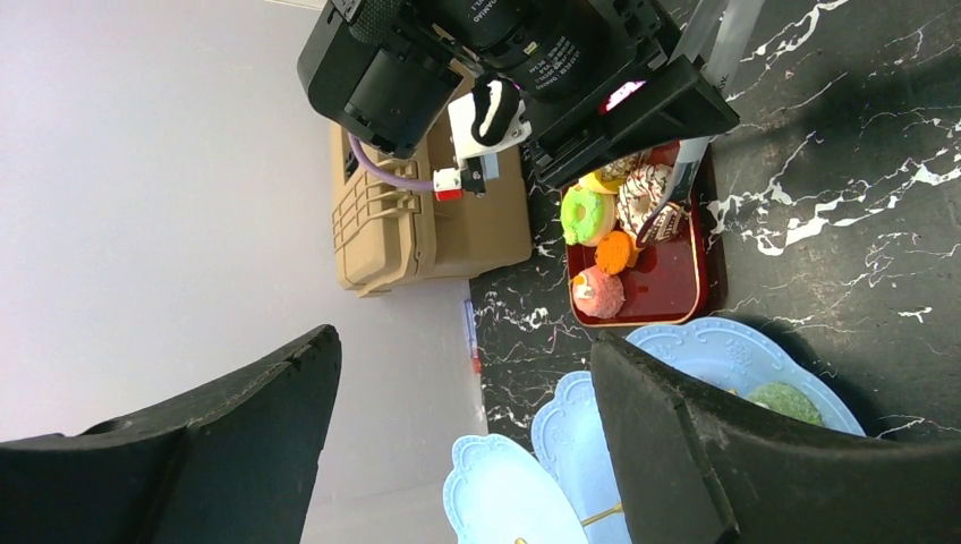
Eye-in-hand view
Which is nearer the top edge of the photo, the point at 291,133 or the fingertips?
the point at 291,133
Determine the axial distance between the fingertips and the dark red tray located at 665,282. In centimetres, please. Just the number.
20.2
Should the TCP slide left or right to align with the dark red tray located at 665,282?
right
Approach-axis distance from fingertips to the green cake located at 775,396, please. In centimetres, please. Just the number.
7.2
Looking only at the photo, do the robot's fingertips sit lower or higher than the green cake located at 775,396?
higher
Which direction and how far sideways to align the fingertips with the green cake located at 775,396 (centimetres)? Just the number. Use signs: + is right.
21.7
